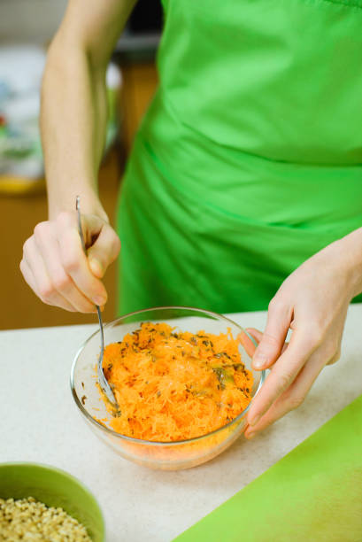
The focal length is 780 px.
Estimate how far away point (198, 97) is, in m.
0.80
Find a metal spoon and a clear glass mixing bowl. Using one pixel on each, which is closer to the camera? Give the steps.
Metal spoon: at (100, 359), depth ~ 66.7 cm
Clear glass mixing bowl: at (150, 448), depth ~ 59.5 cm
Compare the depths: 59.5 < 66.7
Closer to the camera: clear glass mixing bowl
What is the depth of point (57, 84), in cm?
81.1
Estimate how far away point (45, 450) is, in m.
0.66
